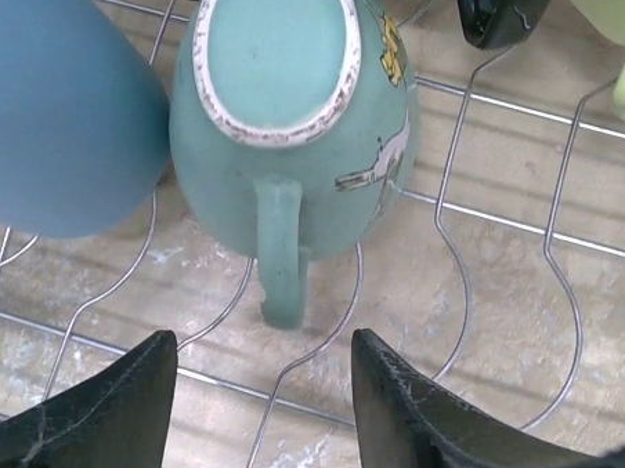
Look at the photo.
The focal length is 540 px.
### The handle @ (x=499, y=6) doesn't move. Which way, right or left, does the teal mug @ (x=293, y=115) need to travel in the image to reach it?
Right.

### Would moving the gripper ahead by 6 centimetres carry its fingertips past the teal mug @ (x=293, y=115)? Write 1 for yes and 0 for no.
1

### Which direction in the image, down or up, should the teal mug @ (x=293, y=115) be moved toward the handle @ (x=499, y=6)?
Up.

